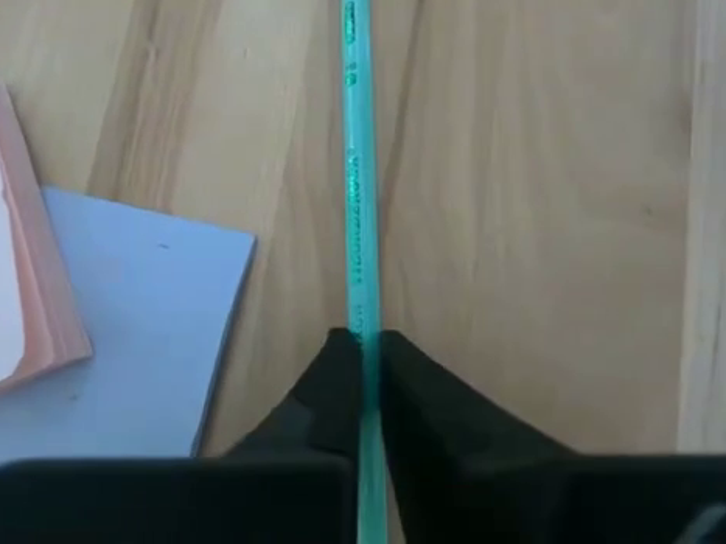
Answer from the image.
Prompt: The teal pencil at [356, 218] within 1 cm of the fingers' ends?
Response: no

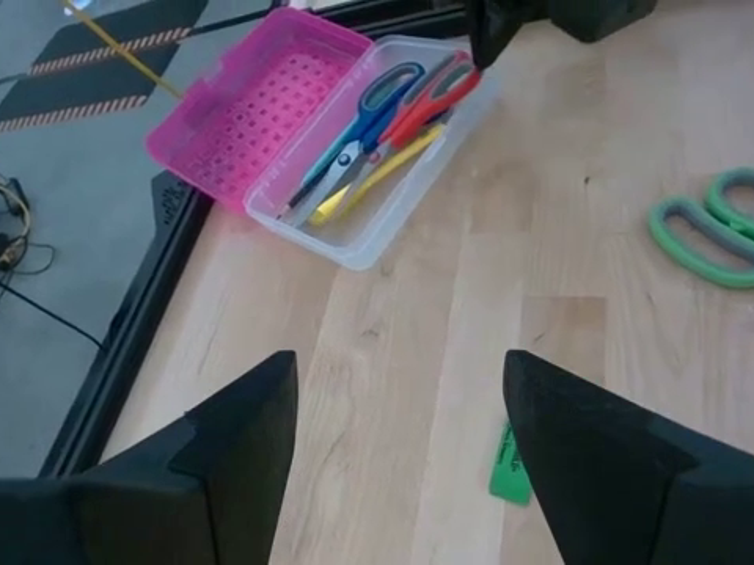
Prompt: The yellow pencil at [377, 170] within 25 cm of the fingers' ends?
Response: no

